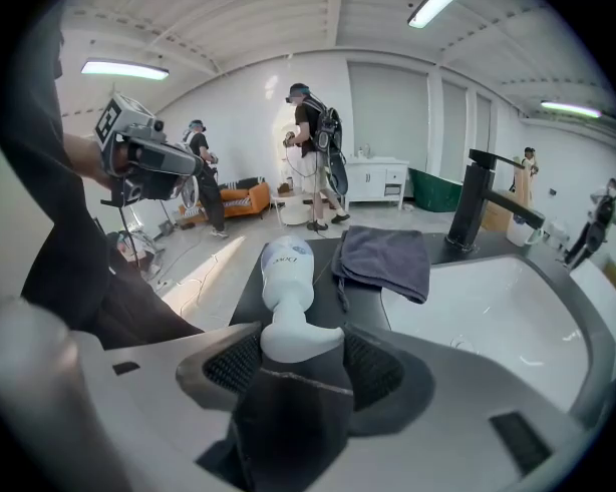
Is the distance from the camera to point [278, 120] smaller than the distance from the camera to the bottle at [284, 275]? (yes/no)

No.

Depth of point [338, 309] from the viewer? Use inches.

6.5 in.

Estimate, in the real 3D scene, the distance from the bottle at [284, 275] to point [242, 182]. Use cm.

298.9 cm.

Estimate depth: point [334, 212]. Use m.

2.387 m.

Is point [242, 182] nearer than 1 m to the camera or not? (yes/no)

No.

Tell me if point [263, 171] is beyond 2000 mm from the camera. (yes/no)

Yes.

